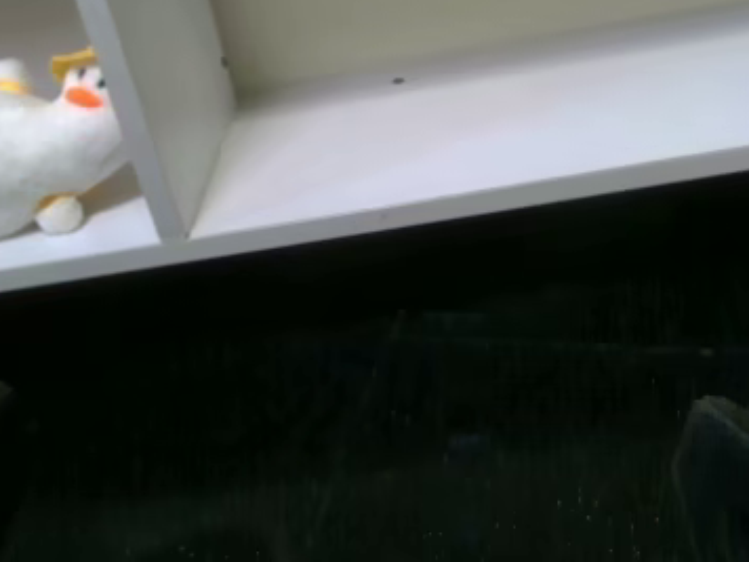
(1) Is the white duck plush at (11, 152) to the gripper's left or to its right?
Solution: left
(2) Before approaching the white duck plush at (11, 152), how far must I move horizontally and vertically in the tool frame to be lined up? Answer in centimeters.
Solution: 16.3 cm to the left, 6.2 cm down
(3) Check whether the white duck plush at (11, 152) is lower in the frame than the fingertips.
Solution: no
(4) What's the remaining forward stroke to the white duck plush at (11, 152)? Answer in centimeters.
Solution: 21.3 cm
